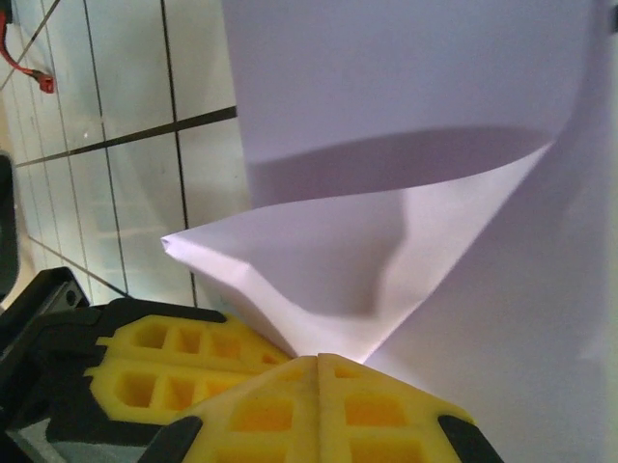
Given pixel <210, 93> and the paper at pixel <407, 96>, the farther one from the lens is pixel <210, 93>.
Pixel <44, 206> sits 419 millimeters from the camera.
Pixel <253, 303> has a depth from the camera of 119 millimeters.
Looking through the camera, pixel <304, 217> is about 100 millimeters away.
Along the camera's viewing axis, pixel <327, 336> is 110 millimeters out.
